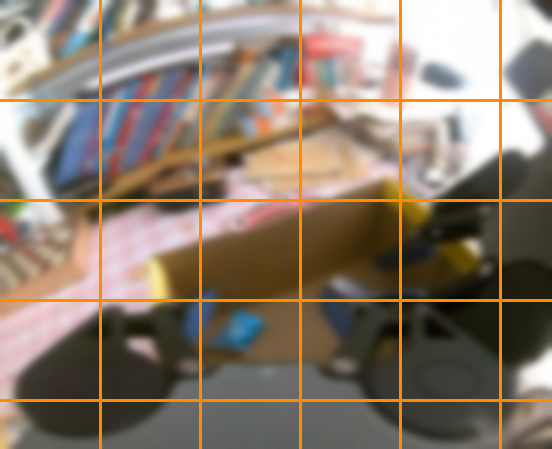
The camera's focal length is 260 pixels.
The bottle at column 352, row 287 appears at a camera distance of 25.1 cm.
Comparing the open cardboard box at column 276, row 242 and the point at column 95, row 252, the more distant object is the point at column 95, row 252.
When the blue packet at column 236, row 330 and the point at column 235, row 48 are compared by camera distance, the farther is the point at column 235, row 48.
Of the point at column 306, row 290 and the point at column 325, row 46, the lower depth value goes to the point at column 306, row 290.
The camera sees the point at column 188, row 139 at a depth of 54.1 cm.
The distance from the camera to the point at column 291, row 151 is 53.3 cm.
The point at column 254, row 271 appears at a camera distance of 24.7 cm.
